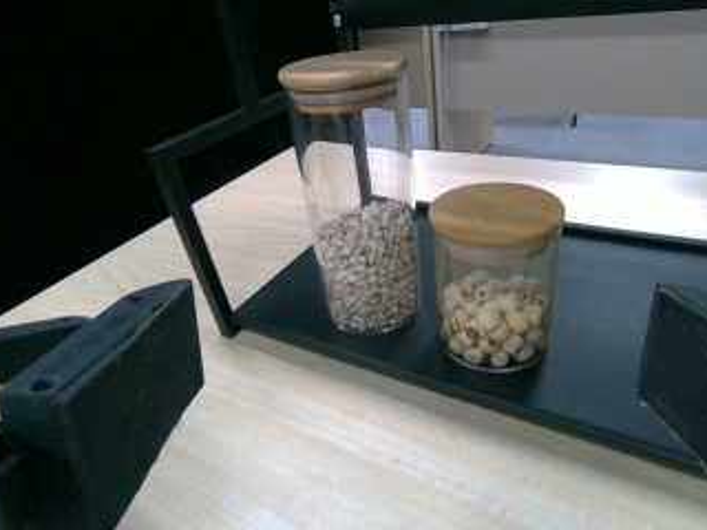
3D distance between the point at 436,403 and the black shelf rack seen at 635,288	168 millimetres
camera-to-black shelf rack seen at 635,288 distance	321 millimetres
spatial distance the point at 531,60 to the point at 213,398	1742 millimetres
the point at 586,191 depth	465 millimetres
camera-to-point at 213,398 distance	295 millimetres
depth to the point at 414,407	267 millimetres
distance from camera to the point at 241,208	520 millimetres
the point at 436,403 z distance from camera	268 millimetres
